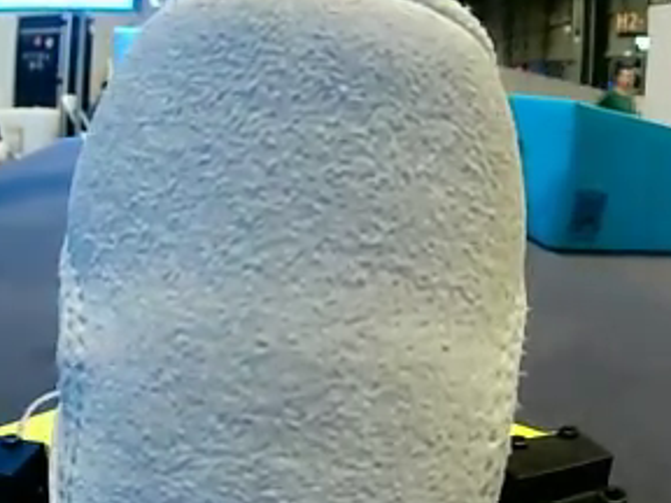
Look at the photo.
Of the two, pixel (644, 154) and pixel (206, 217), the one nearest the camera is pixel (206, 217).
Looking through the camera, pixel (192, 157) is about fifty-nine millimetres away.
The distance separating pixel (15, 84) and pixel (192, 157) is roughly four thousand eight hundred one millimetres.
